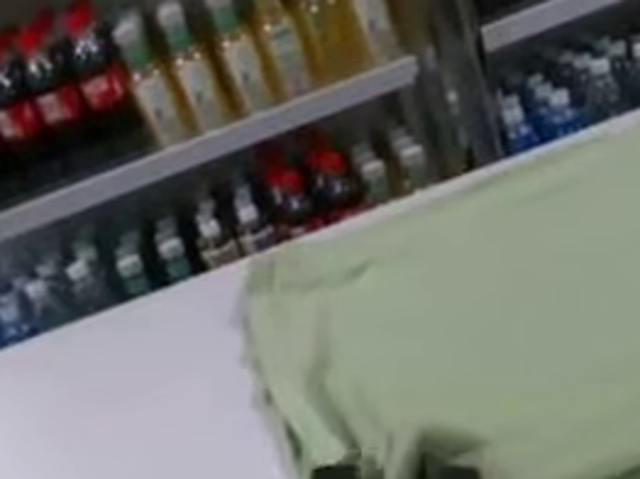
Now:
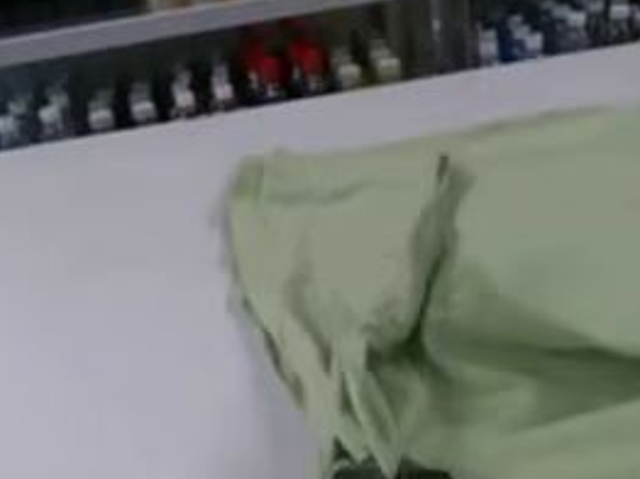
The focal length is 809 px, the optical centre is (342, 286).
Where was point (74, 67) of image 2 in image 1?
[97, 217]
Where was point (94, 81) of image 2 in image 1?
[118, 228]
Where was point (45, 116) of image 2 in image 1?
[73, 272]
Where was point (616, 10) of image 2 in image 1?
out of view
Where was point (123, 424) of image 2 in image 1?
out of view
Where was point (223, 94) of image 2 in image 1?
[248, 215]
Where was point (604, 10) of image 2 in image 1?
[627, 51]
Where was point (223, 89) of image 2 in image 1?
[247, 210]
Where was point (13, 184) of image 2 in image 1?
out of view
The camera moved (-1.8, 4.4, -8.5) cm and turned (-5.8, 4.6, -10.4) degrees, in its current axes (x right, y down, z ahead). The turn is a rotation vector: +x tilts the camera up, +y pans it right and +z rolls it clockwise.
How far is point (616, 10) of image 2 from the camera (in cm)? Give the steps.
In image 1: out of view, so can't triangulate
Estimated depth ≈ 142.2 cm
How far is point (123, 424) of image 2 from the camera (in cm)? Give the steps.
In image 1: out of view, so can't triangulate
Estimated depth ≈ 30.0 cm
